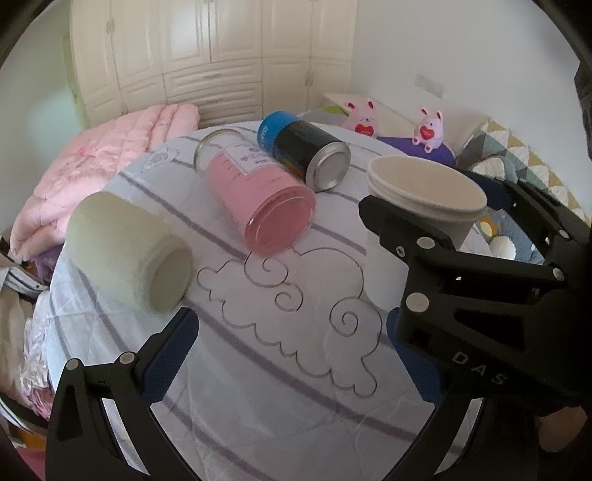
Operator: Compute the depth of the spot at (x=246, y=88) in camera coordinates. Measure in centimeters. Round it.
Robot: 156 centimeters
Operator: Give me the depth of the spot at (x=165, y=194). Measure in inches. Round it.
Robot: 10 inches
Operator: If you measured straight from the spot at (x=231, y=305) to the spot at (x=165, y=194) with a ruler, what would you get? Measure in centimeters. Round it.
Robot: 17 centimeters
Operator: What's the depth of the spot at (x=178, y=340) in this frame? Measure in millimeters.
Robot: 84 millimeters
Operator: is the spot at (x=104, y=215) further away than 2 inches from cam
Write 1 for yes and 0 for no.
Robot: 1
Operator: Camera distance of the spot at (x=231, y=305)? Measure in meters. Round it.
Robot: 0.17 meters
